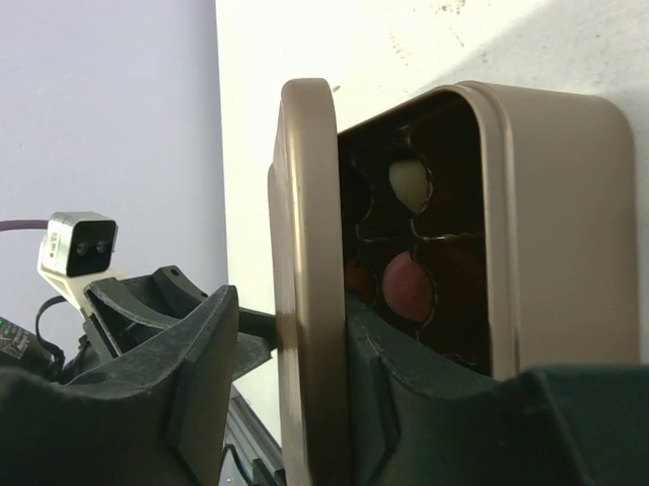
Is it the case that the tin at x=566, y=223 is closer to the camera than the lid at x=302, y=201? nope
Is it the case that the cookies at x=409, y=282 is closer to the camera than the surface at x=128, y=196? yep
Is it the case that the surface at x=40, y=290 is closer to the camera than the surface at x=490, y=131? nope
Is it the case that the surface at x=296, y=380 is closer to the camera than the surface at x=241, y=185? yep
